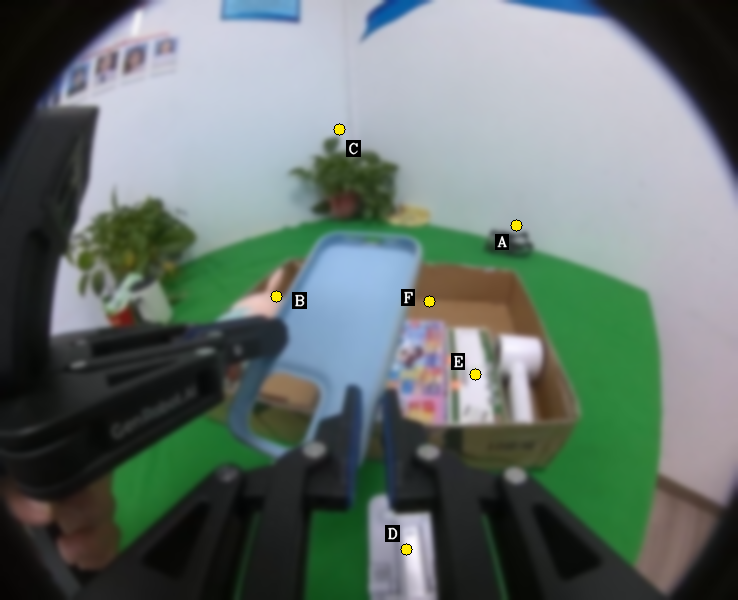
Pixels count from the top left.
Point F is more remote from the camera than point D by 35.9 cm.
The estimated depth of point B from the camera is 37.7 cm.
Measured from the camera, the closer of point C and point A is point A.
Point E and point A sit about 79.3 cm from each other.
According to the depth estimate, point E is 29.6 cm from the camera.
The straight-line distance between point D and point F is 42.5 cm.
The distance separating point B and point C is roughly 116.9 cm.
